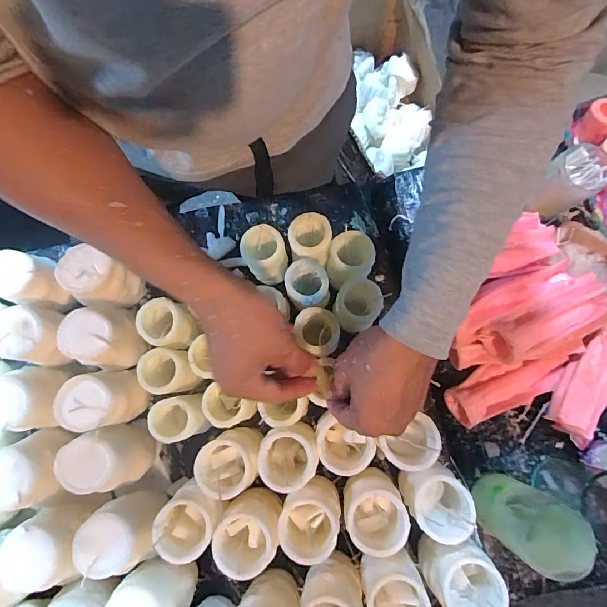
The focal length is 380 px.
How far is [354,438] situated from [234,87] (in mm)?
331

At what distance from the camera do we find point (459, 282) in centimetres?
29.1

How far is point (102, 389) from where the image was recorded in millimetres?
416

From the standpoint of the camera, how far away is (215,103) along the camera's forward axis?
0.271 metres

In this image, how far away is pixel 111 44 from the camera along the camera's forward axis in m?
0.201

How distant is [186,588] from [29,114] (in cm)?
47.0

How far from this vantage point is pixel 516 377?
483 mm

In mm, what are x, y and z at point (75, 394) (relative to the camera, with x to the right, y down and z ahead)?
(-248, 100, 415)

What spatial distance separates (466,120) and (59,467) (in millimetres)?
502

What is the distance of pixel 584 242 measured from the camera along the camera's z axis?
1.705ft

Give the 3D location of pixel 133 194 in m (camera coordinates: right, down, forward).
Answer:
(-0.131, -0.084, 0.293)

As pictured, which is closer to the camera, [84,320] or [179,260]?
[179,260]

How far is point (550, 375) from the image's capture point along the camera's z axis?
494 mm

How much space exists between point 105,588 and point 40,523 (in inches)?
4.06

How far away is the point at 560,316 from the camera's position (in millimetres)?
435

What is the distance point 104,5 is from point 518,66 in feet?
0.852

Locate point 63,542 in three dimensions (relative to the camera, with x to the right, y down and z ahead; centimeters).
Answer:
(-24.8, 24.7, 39.3)

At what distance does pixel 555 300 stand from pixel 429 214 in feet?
0.782

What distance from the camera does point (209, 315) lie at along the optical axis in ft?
0.995

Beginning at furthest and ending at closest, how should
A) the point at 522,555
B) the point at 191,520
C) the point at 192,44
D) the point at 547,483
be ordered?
the point at 547,483 > the point at 191,520 > the point at 522,555 > the point at 192,44

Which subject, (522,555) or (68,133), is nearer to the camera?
(68,133)

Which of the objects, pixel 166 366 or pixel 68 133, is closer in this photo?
pixel 68 133

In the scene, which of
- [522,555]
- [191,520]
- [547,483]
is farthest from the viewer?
[547,483]
